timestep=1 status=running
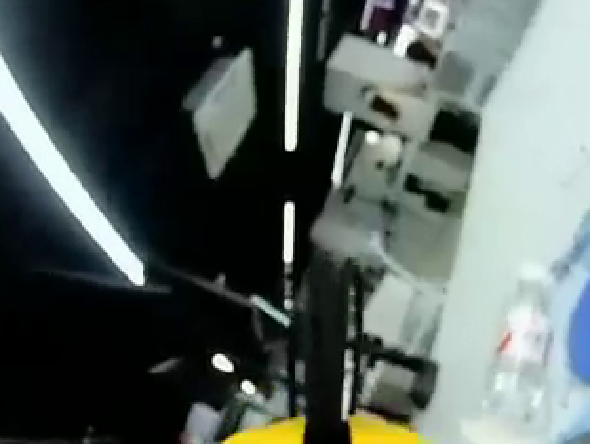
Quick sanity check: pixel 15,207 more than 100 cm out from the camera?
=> Yep.
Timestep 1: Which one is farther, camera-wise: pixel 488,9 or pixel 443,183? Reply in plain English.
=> That's pixel 443,183.
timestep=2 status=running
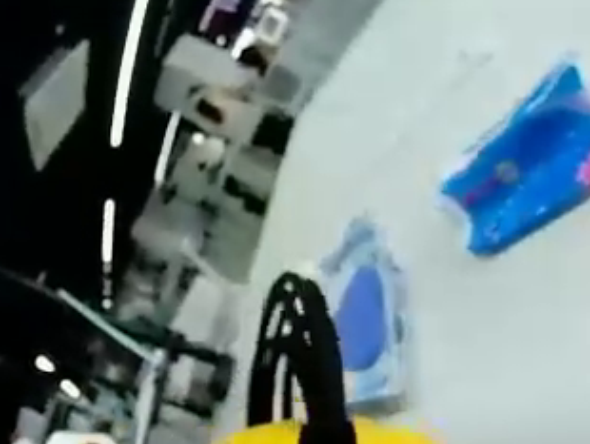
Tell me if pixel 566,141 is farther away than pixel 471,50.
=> Nope.
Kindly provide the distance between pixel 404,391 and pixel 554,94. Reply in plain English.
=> Straight line: 23 cm.
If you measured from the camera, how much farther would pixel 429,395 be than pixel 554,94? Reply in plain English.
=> The gap is 5 cm.
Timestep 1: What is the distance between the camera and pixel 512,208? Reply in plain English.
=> Estimated at 61 cm.
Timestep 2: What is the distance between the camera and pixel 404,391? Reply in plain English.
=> 27 cm from the camera.
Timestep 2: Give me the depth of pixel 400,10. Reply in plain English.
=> It's roughly 70 cm from the lens.
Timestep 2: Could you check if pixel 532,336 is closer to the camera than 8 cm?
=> Nope.
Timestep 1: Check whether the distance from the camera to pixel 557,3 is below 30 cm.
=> Nope.
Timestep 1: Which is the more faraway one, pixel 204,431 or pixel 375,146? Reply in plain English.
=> I think pixel 375,146.
